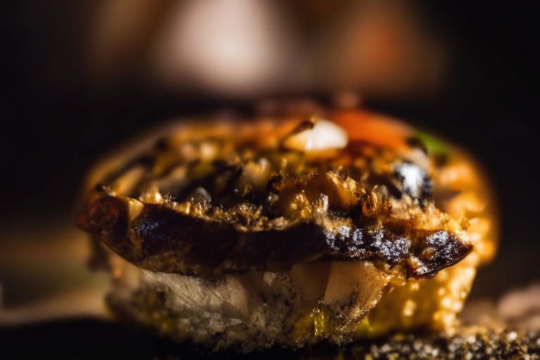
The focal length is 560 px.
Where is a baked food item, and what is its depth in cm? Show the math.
Location: (289, 231)
Opposite edges: (84, 228), (491, 226)
Apparent size = sqrt((491 - 84)^2 + (228 - 226)^2) = 407 px
Physical size: about 6.3 cm
Depth = focal length * physical size / apparent size = 560 * 6.3 / 407 = 8.7 cm
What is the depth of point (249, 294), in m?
0.08
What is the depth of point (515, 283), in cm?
11.1
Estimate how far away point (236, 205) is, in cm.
8.5
